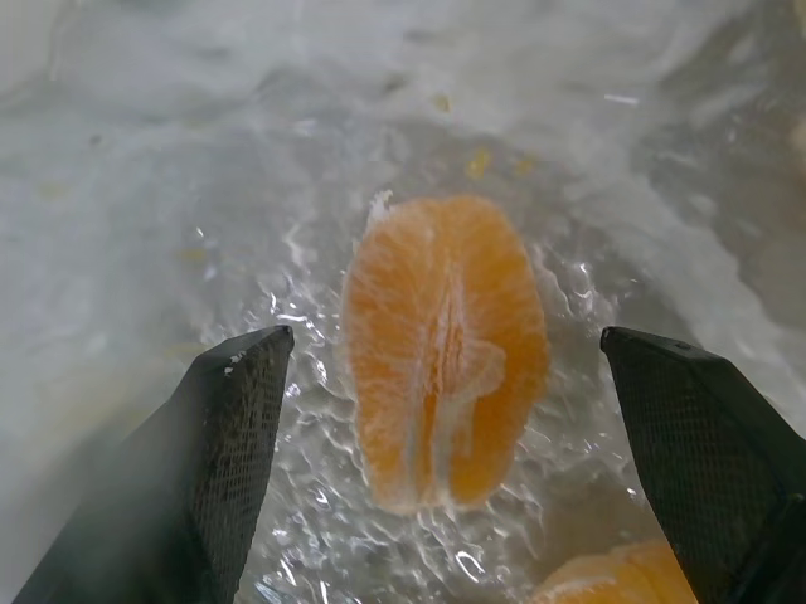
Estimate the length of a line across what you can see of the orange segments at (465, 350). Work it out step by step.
Physical size ≈ 4.0 cm
Opposite edges: (348, 365), (547, 340)
Apparent size = √((547 - 348)² + (365 - 340)²) = 201 px
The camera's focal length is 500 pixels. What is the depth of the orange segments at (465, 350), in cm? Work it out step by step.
Distance from the camera = focal length · physical size / apparent size = 500 · 4.0 / 201 = 10.0 cm
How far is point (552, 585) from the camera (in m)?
0.097
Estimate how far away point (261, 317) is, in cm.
12.0
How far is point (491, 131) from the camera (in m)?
0.109
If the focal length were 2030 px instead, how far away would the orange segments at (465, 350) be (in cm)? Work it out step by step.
Distance from the camera = focal length · physical size / apparent size = 2030 · 4.0 / 201 = 40.4 cm
